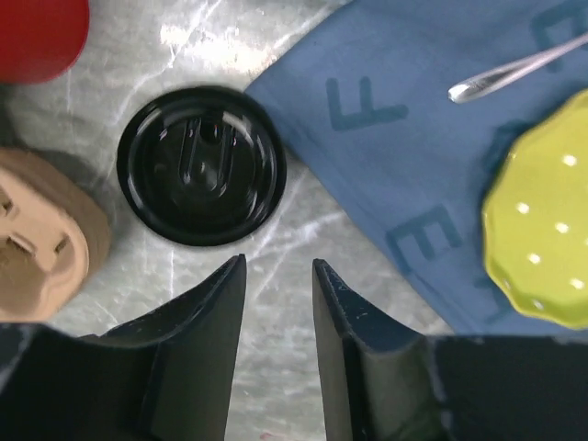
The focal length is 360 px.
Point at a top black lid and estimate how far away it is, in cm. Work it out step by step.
Position in the image: (200, 163)
Edge pixels: (124, 192), (279, 141)
Apparent span = sqrt((279 - 124)^2 + (192 - 141)^2) = 163 px
Real span ≈ 8.9 cm
Distance from the camera = focal length * real span / apparent span = 360 * 8.9 / 163 = 19.7 cm
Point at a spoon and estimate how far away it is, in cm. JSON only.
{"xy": [492, 80], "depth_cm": 25.5}
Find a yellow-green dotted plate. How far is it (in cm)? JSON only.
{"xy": [536, 204], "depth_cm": 28.0}
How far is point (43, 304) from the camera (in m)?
0.240
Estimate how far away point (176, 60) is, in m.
0.255
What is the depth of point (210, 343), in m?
0.087
